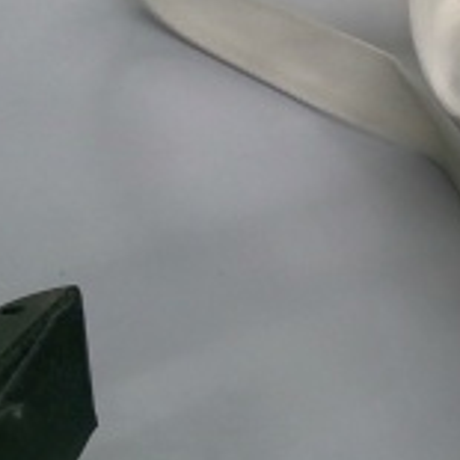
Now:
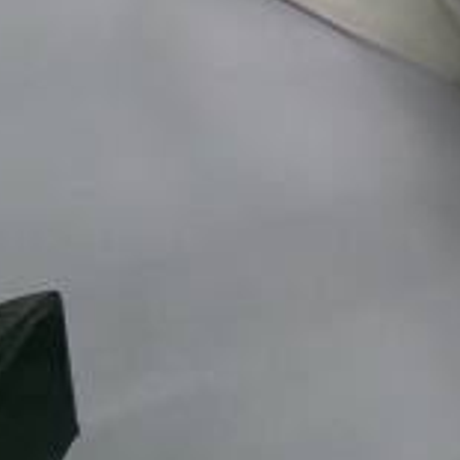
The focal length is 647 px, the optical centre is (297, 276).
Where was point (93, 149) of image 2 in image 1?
[66, 234]
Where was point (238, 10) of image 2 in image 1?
[208, 90]
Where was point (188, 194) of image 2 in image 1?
[158, 275]
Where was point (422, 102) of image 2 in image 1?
[386, 173]
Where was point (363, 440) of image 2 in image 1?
out of view
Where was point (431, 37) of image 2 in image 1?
[394, 111]
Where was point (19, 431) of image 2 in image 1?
on the gripper
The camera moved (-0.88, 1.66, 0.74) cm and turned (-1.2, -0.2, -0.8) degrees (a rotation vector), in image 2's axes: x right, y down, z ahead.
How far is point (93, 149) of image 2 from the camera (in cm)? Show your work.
Same point in image 1: (66, 234)
Lens distortion: small
With the camera's turn undone = (66, 234) rotated by (1.2, 0.2, 0.8) degrees = (69, 217)
Shift in y = 217 - 149 = 68 px
Pixels from centre = 217 - 276 = -59 px
Depth = (focal length · move down - pixels from centre · move ahead) / shift = (647 · 1.66 - (-59) · 0.74) / 68 = (1074.02 - (-43.66)) / 68 = 1117.68 / 68 = 16.4 cm
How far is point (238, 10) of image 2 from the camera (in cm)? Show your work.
Same point in image 1: (208, 90)
Lens distortion: small
With the camera's turn undone = (208, 90) rotated by (1.2, 0.2, 0.8) degrees = (212, 74)
Shift in y = 74 - 10 = 64 px
Pixels from centre = 74 - 276 = -202 px
Depth = (focal length · move down - pixels from centre · move ahead) / shift = (647 · 1.66 - (-202) · 0.74) / 64 = (1074.02 - (-149.48)) / 64 = 1223.5 / 64 = 19.1 cm
